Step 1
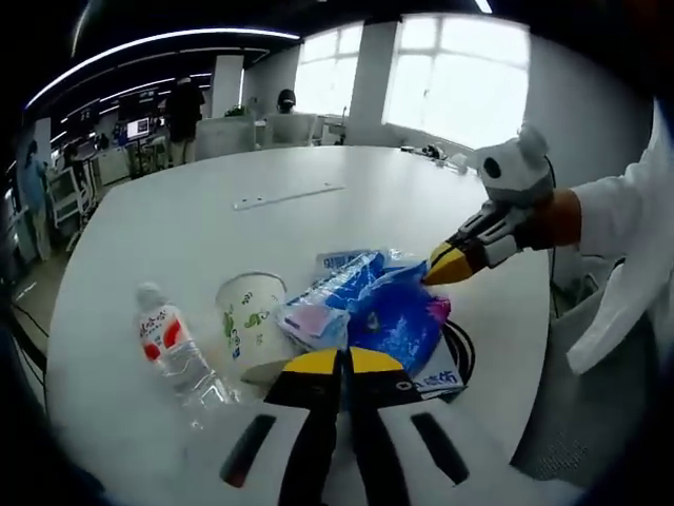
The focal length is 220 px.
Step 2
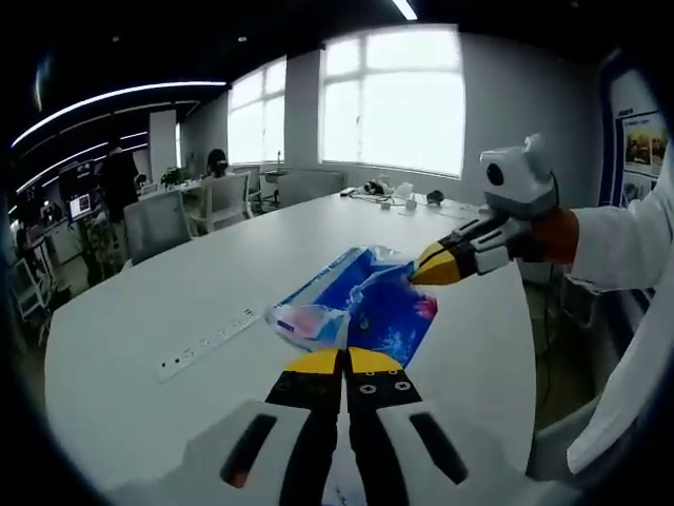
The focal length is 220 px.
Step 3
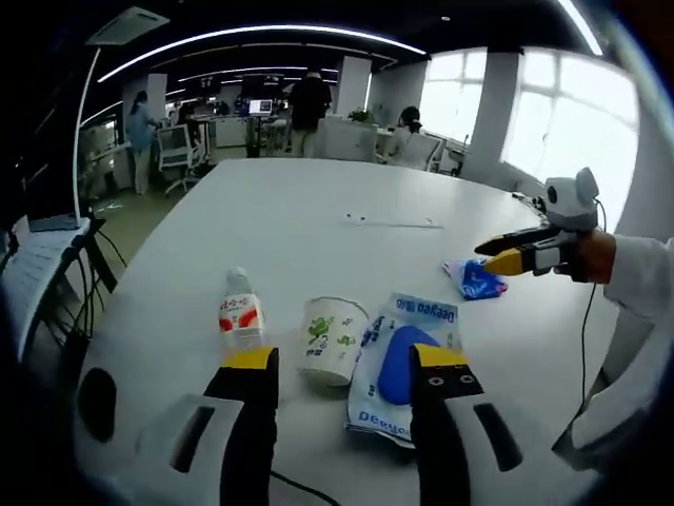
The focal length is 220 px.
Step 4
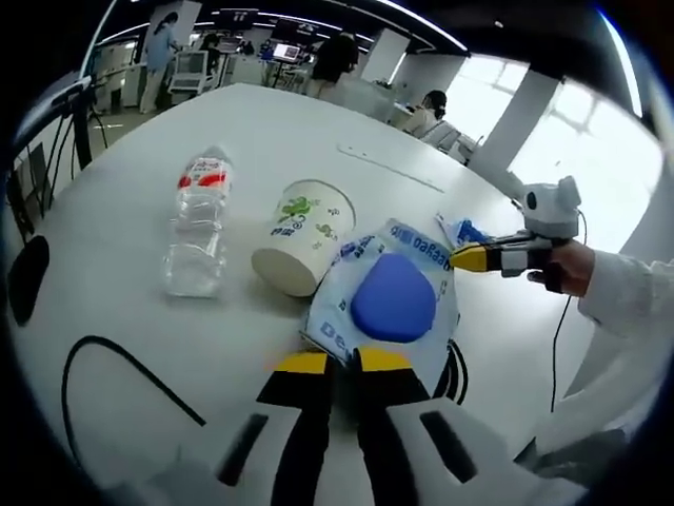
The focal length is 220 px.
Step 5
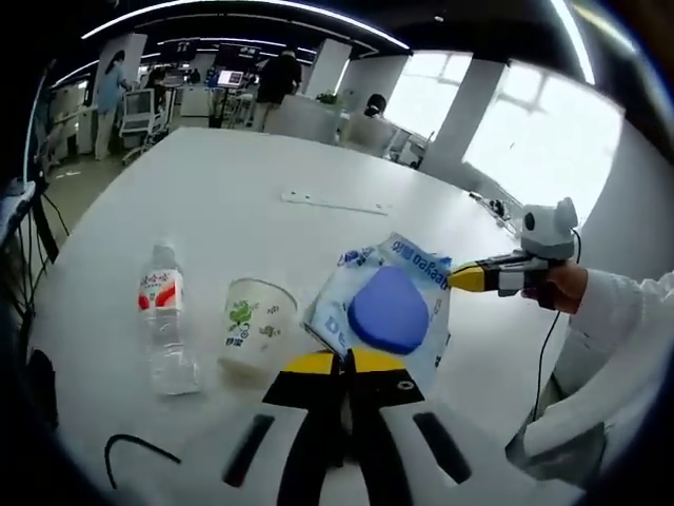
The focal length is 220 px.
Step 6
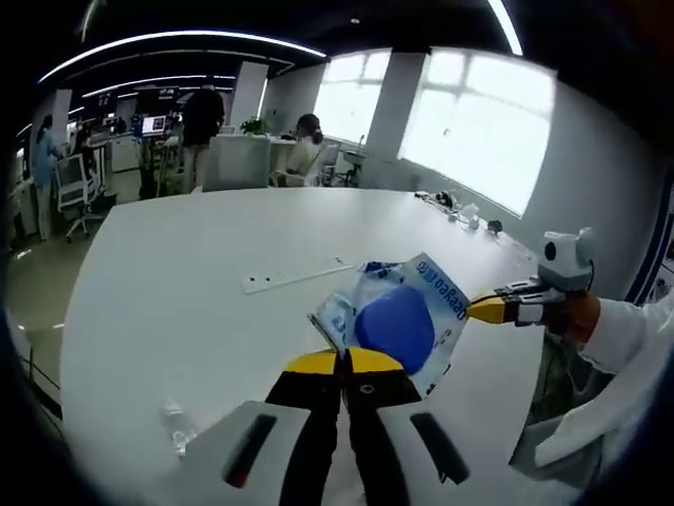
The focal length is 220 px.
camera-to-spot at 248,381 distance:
254 mm
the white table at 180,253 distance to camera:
431 mm
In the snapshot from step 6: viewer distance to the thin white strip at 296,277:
478 mm
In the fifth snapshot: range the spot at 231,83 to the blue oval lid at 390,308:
3593 mm
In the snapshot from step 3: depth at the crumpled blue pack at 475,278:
377 mm
